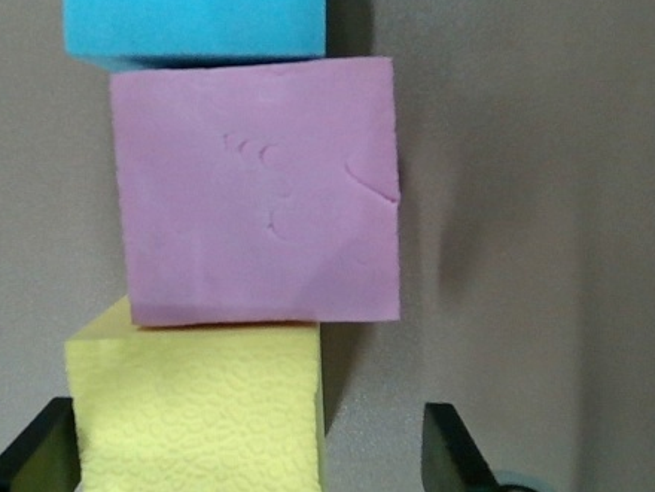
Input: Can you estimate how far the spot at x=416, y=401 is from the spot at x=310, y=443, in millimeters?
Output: 76 mm.
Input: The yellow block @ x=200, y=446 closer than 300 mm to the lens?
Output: Yes.
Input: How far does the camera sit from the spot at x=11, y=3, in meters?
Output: 0.173 m.
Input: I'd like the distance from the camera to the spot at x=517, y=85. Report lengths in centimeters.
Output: 18.5 cm.
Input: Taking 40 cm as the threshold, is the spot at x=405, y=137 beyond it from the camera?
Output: No.
